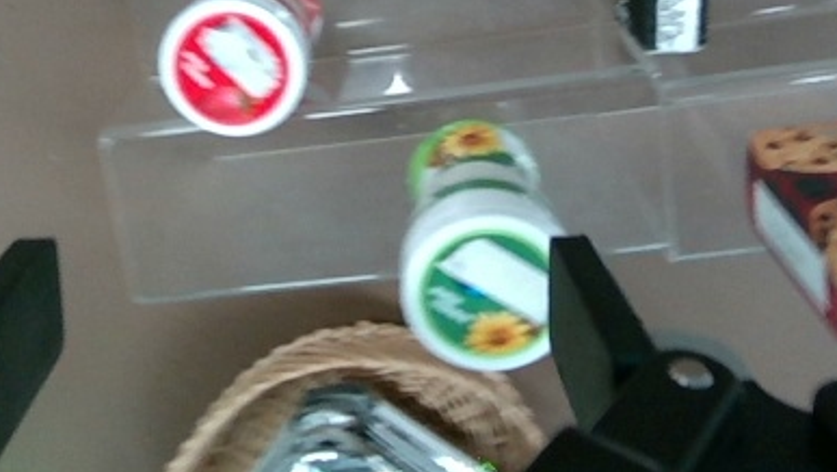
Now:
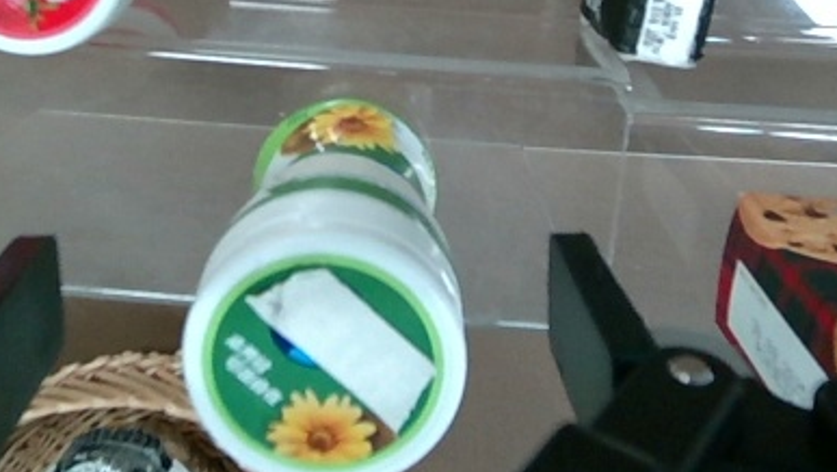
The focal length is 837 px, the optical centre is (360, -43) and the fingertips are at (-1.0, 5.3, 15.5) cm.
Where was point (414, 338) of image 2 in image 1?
[541, 269]
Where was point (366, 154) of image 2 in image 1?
[485, 159]
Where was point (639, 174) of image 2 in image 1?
[684, 127]
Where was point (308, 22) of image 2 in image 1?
[417, 66]
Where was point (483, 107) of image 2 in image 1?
[558, 106]
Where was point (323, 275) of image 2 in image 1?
[480, 242]
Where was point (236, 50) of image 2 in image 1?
[376, 101]
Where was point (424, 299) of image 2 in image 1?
[543, 245]
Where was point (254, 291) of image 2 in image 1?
[439, 258]
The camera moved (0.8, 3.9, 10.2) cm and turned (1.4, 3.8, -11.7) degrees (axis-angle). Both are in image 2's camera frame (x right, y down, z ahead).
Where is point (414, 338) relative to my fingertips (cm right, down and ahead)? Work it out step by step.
In image 1: (541, 269)
Lens distortion: small
With the camera's turn undone = (541, 269) rotated by (-1.4, -3.8, 11.7) degrees = (417, 314)
Shift in y = 314 - 338 = -24 px
Pixels from centre = 314 - (-43) = 357 px
Depth = (focal length * move down - pixels from centre * move ahead) / shift = (837 * 3.9 - 357 * 10.2) / (-24) = (3264.3 - 3641.4) / (-24) = -377.1 / (-24) = 15.7 cm
Right of the camera = (x - centre x) * depth / focal length = (414 - 360) * 15.7 / 837 = 1.0 cm
Down from the camera = (y - centre y) * depth / focal length = (338 - (-43)) * 15.7 / 837 = 7.1 cm
Offset = (right, down, depth) - fingertips = (1.0, 7.1, 15.7) - (-1.0, 5.3, 15.5) = (2.0, 1.8, 0.2) cm
Would the fingertips close on that exact spot? no
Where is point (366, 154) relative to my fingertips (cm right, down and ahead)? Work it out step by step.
In image 1: (485, 159)
Lens distortion: small
With the camera's turn undone = (485, 159) rotated by (-1.4, -3.8, 11.7) degrees = (384, 195)
Shift in y = 195 - 154 = 41 px
Pixels from centre = 195 - (-43) = 238 px
Depth = (focal length * move down - pixels from centre * move ahead) / shift = (837 * 3.9 - 238 * 10.2) / 41 = (3264.3 - 2427.6) / 41 = 836.7 / 41 = 20.4 cm
Right of the camera = (x - centre x) * depth / focal length = (366 - 360) * 20.4 / 837 = 0.1 cm
Down from the camera = (y - centre y) * depth / focal length = (154 - (-43)) * 20.4 / 837 = 4.8 cm
Offset = (right, down, depth) - fingertips = (0.1, 4.8, 20.4) - (-1.0, 5.3, 15.5) = (1.1, -0.5, 4.9) cm
Would the fingertips close on that exact spot? no
